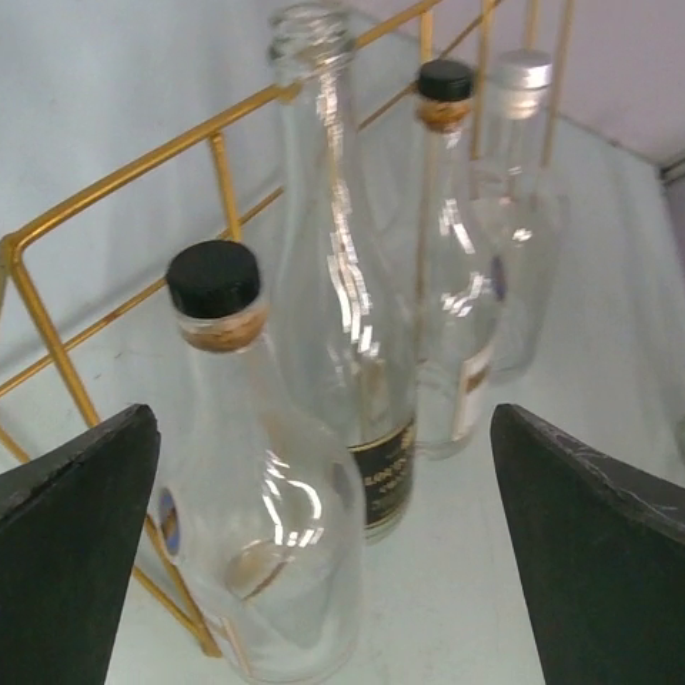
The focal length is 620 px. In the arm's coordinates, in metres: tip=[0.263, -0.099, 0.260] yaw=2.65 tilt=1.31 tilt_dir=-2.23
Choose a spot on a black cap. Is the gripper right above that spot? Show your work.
Black cap: at (211, 277)
Going straight down, the gripper lands at: (170, 482)
Error right in the picture ≈ -0.020 m (measured in the arm's xy plane; from this camera angle, the point appears right of the landing spot)
Error up in the picture ≈ 0.045 m
Picture right, in the arm's axes = (cos(yaw), sin(yaw)) = (cos(2.65), sin(2.65)) = (-0.882, 0.472)
Picture up, in the arm's axes = (-sin(yaw), cos(yaw)) = (-0.472, -0.882)
Move = error right × picture right + error up × picture up = -0.020 × (-0.882, 0.472) + 0.045 × (-0.472, -0.882) = (-0.004, -0.049) m
New position = tip + move = (0.263, -0.099) + (-0.004, -0.049) = (0.259, -0.148) m
Length of the move = √((-0.004)² + (-0.049)²) = 0.049 m
Lined up (within 0.02 m)? 0.049 ≥ 0.02, so no
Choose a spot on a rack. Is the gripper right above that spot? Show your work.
Rack: at (10, 271)
Going straight down, the gripper lands at: (170, 482)
Error right in the picture ≈ -0.070 m
Error up in the picture ≈ 0.042 m
Picture right, in the arm's axes = (cos(yaw), sin(yaw)) = (cos(2.65), sin(2.65)) = (-0.882, 0.472)
Picture up, in the arm's axes = (-sin(yaw), cos(yaw)) = (-0.472, -0.882)
Move = error right × picture right + error up × picture up = -0.070 × (-0.882, 0.472) + 0.042 × (-0.472, -0.882) = (0.042, -0.070) m
New position = tip + move = (0.263, -0.099) + (0.042, -0.070) = (0.305, -0.169) m
Length of the move = √(0.042² + (-0.070)²) = 0.082 m
Lined up (within 0.02 m)? 0.082 ≥ 0.02, so no
